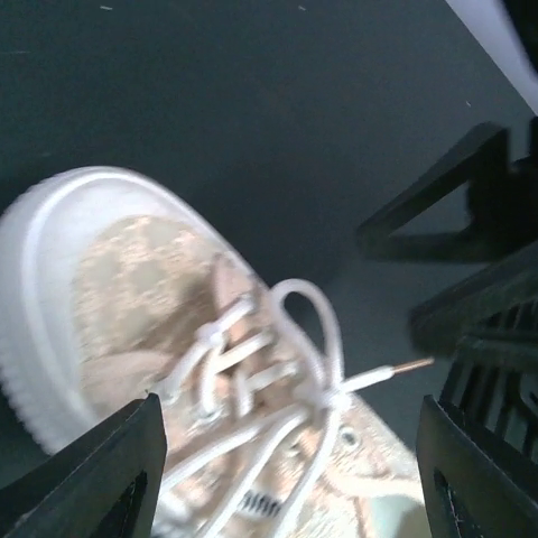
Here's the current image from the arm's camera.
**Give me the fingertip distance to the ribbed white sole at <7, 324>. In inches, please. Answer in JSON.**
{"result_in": 4.2}

